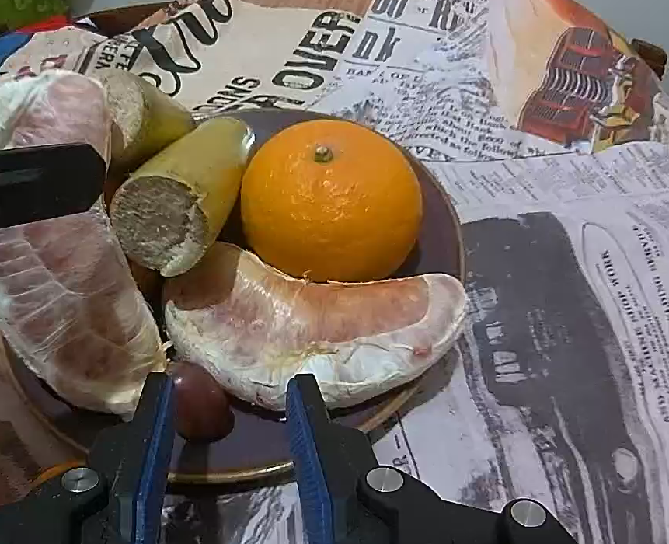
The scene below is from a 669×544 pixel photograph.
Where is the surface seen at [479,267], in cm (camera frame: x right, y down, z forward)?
(6.0, -0.2, 19.2)

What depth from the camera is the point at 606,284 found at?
192 millimetres

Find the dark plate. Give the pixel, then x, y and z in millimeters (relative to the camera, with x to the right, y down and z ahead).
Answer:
[443,225], at (43, -18, 186)

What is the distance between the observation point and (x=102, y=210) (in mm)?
132

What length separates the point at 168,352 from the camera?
151 millimetres

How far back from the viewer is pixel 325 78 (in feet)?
1.19

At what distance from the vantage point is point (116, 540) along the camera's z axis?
0.06 meters

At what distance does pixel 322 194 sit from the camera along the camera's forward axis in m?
0.15

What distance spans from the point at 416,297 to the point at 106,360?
3.83 inches

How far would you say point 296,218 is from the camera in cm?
15.3

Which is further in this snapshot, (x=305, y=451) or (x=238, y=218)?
(x=238, y=218)

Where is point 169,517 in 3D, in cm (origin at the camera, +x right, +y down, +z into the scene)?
(-4.7, 7.6, 12.7)

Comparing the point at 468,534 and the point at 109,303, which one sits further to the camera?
the point at 109,303

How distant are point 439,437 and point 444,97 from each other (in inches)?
9.17

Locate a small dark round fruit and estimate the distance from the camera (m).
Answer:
[202, 412], 0.135 m

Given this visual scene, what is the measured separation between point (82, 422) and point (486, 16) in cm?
47.8

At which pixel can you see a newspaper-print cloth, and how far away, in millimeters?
[590, 264], 197 millimeters

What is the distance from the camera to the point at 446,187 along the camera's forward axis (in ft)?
0.76

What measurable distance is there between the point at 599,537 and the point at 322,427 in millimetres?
112

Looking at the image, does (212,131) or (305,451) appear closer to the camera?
(305,451)
